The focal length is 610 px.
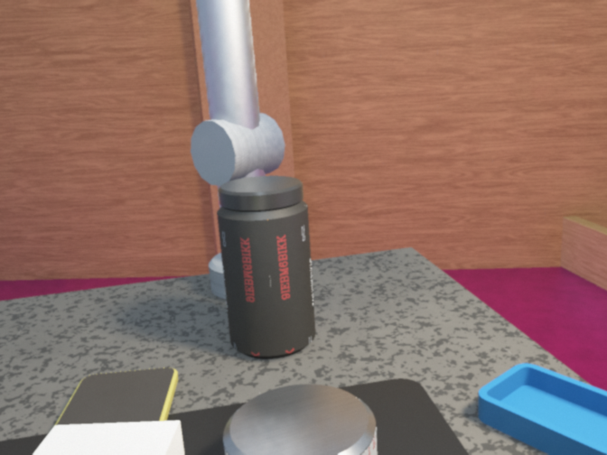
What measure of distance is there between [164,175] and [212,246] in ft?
1.229

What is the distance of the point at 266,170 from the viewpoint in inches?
23.78

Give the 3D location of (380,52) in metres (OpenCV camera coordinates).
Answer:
(0.315, -0.711, 2.473)

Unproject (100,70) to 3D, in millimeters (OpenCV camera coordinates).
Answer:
(-848, -658, 2625)

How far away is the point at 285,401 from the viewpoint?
362 millimetres

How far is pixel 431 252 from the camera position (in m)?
2.683

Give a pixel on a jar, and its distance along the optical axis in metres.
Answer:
[266,265], 0.460 metres

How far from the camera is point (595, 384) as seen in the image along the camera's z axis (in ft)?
5.635

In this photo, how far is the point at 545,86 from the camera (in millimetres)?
2435

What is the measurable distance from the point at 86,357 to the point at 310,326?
0.186 metres

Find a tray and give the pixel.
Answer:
(567, 413)

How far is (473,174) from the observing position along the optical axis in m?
2.567

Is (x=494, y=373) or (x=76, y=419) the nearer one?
(x=76, y=419)

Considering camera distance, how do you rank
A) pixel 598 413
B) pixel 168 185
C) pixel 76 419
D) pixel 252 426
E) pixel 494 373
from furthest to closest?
pixel 168 185
pixel 494 373
pixel 76 419
pixel 598 413
pixel 252 426

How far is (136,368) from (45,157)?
8.253 feet

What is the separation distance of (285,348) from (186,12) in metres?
2.302

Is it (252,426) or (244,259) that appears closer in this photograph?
(252,426)

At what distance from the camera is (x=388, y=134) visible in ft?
8.404

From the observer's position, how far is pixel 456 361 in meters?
0.462
